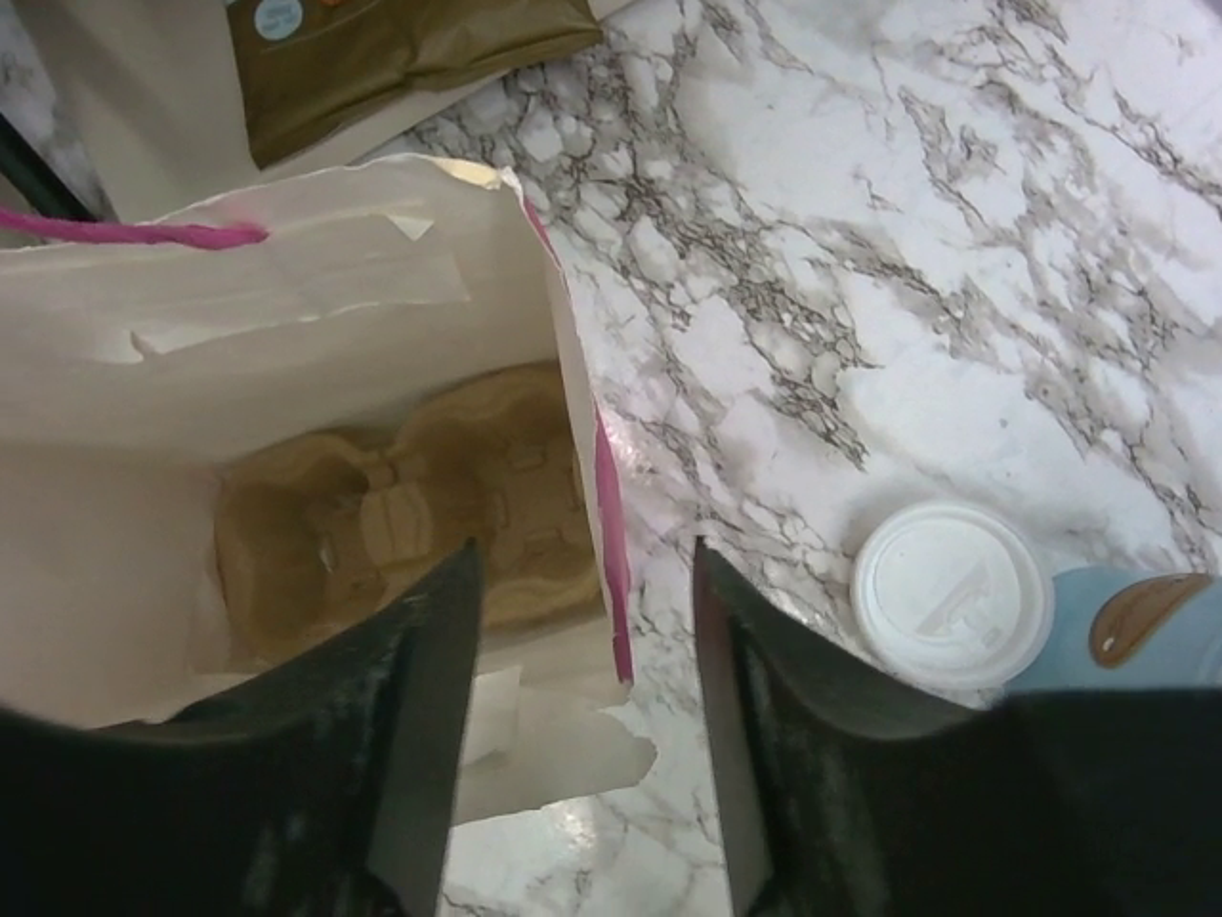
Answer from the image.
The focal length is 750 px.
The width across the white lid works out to 9.2 cm.
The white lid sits 37.5 cm from the camera.
